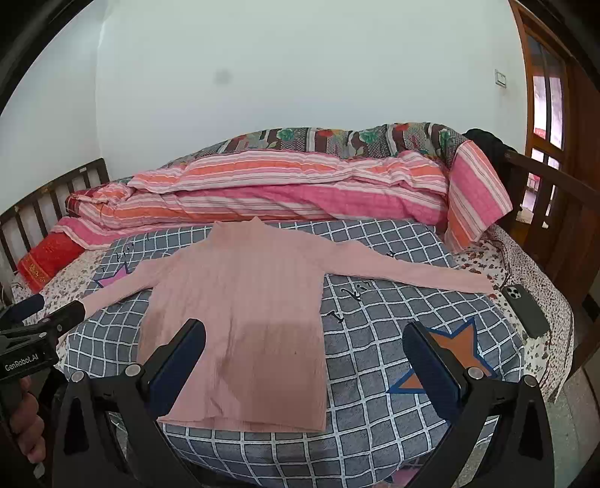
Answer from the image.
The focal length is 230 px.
Prompt: How far is the point at (493, 311) located from the point at (425, 125)? In inches, please. Tell me briefly.
Response: approx 22.3 in

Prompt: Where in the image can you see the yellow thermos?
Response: The camera can't see the yellow thermos from here.

Prompt: Estimate the camera's range to the point at (279, 279). In inches, please. Tell me briefly.
Response: It's 17.7 in away.

Prompt: At which pixel can you see a grey checked blanket, and how far away, in inches?
Response: (375, 360), 11.5 in

Prompt: Point to a pink ribbed long-sleeved sweater, then give the depth in inches.
Response: (240, 312), 14.6 in

